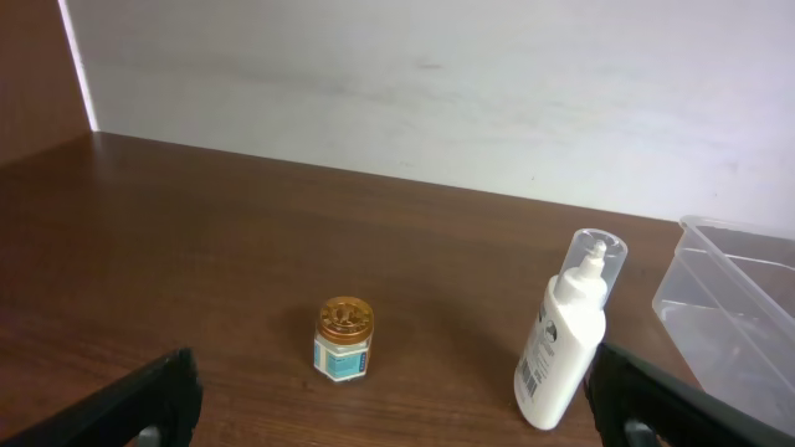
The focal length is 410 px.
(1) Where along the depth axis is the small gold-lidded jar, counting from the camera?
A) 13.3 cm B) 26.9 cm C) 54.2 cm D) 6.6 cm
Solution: B)
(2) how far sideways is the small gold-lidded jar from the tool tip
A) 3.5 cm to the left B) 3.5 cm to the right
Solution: A)
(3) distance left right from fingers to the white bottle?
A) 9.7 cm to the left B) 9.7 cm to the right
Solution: B)
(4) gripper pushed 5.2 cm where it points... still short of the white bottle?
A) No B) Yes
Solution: B)
